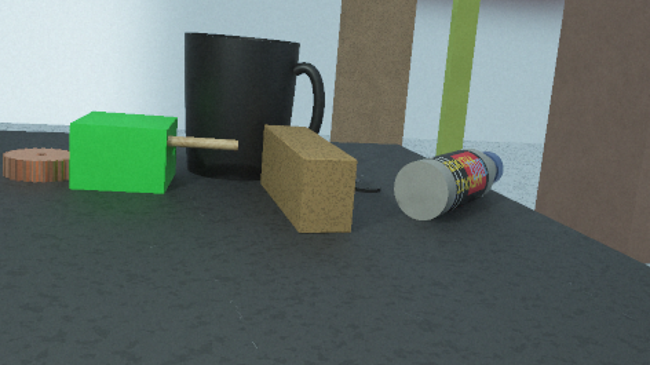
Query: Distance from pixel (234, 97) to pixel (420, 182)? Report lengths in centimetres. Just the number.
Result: 16.8
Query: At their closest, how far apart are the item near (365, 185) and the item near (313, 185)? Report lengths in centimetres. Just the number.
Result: 4.0
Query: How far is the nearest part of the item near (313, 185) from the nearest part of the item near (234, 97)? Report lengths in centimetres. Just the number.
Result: 0.9
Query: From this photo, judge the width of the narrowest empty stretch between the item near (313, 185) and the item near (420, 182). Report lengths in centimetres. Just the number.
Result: 4.6
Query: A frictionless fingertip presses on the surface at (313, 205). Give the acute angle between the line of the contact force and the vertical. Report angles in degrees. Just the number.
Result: 90
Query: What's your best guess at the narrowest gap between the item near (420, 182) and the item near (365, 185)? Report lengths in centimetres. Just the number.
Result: 4.3
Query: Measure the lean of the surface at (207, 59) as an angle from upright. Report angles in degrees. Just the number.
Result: 2
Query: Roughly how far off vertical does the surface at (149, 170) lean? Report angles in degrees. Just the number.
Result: 0
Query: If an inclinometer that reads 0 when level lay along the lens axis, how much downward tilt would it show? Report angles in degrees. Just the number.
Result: 13
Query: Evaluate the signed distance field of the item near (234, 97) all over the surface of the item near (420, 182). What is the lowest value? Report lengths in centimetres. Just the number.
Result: 10.1
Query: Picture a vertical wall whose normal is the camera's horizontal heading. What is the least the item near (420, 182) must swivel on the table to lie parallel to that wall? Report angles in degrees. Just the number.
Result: 56
